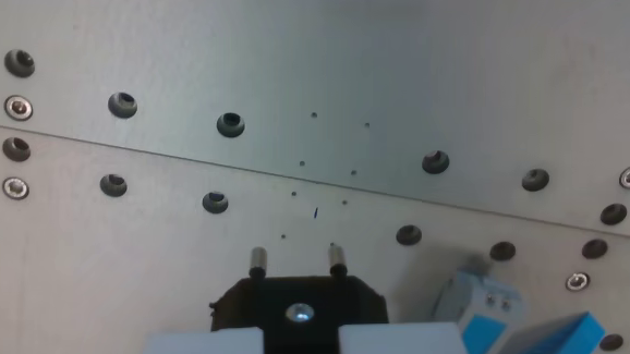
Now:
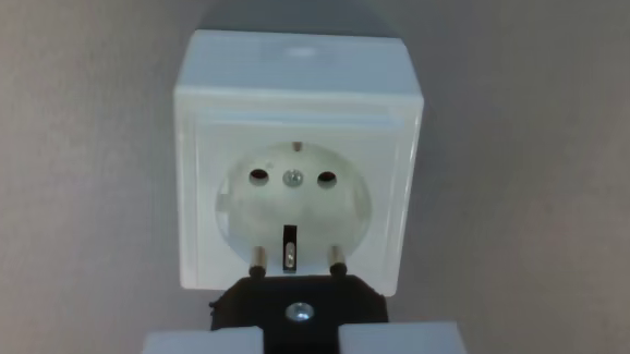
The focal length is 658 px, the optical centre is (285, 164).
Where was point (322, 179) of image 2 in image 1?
out of view
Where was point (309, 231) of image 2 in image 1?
out of view
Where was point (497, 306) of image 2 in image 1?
[499, 33]
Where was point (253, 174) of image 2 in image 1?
out of view
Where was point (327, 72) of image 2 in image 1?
out of view
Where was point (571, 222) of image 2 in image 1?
out of view
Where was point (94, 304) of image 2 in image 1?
[256, 50]
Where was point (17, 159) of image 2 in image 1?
out of view
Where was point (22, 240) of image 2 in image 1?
[216, 6]
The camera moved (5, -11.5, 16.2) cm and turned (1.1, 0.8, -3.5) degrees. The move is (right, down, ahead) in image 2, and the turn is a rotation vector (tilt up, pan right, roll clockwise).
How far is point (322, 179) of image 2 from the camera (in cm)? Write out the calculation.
Same point in image 1: out of view, so can't triangulate
Depth ≈ 18.1 cm
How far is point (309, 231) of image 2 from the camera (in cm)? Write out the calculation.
Same point in image 1: out of view, so can't triangulate
Depth ≈ 18.3 cm
